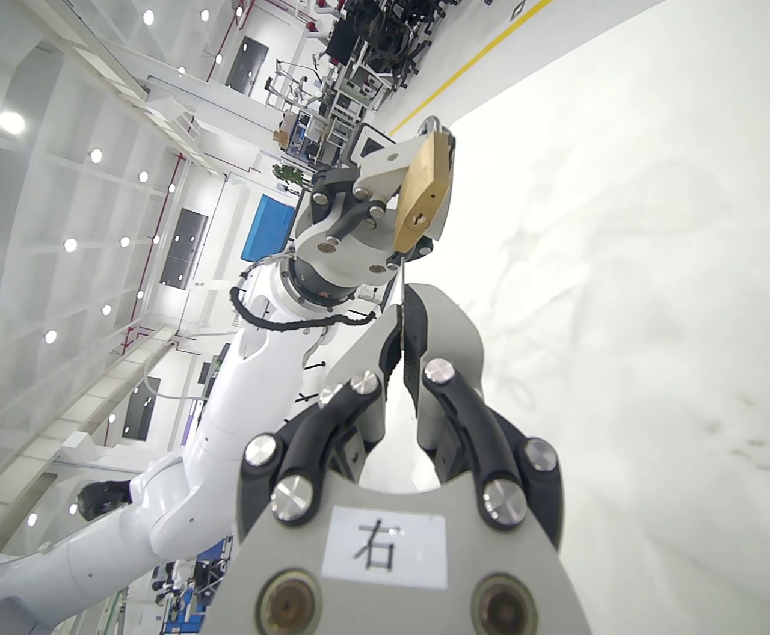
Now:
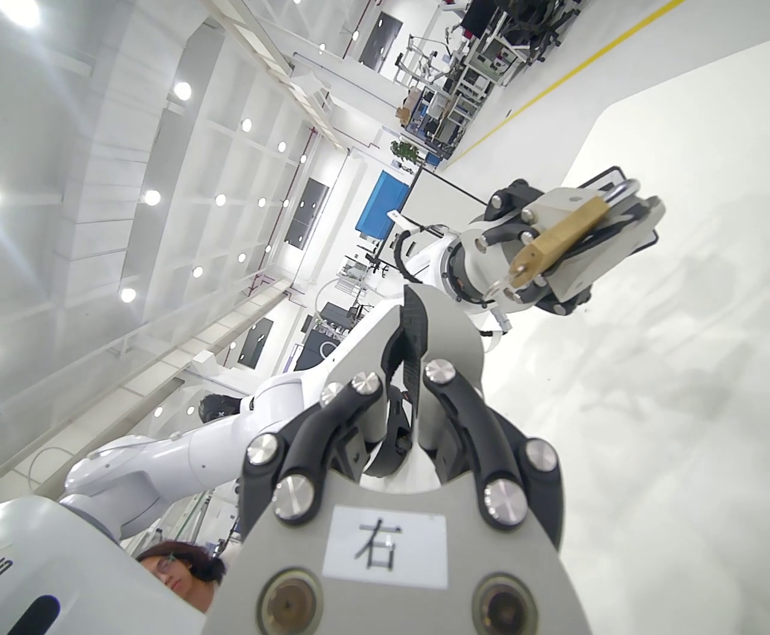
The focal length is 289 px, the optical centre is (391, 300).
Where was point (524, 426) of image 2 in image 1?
hidden
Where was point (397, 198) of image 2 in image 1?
[284, 221]
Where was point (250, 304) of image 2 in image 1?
[126, 364]
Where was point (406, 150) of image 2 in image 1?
[289, 173]
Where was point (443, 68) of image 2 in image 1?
[315, 92]
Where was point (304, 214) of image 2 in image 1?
[182, 250]
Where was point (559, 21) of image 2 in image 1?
[415, 51]
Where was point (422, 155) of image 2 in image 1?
[307, 177]
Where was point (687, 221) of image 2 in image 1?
[524, 218]
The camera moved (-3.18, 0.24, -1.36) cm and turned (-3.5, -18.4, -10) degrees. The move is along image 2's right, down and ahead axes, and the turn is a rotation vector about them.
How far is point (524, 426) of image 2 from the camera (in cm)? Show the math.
In image 1: hidden, so can't triangulate
Estimated depth ~ 38.5 cm
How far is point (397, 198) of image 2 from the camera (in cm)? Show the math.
In image 1: (284, 221)
Lens distortion: small
Without the rotation = (284, 221) rotated by (3.5, 18.4, 10) degrees = (396, 198)
Parallax in x = 396 - 397 = -1 px, too small to triangulate
Estimated depth ~ 209.4 cm
